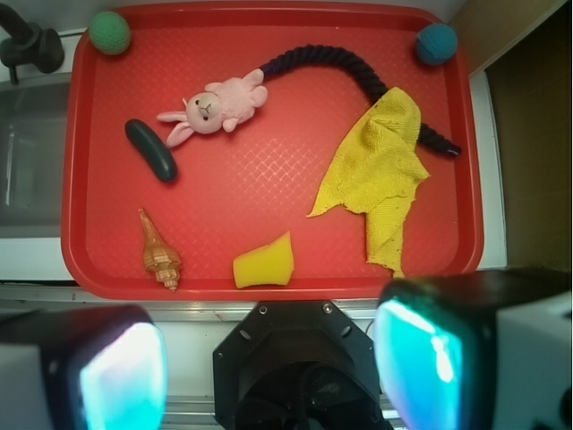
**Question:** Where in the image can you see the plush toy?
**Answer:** (x=214, y=107)

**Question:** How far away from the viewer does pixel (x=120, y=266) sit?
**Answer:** 11.0 inches

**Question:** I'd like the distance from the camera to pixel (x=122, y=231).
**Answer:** 11.0 inches

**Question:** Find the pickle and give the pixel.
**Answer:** (x=149, y=150)

